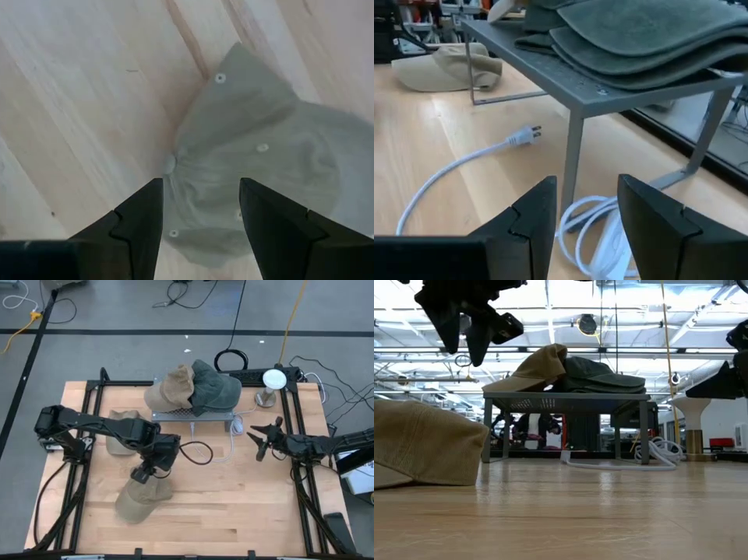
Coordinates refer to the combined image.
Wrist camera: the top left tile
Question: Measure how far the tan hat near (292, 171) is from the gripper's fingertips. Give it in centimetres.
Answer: Estimated at 12.1 cm.

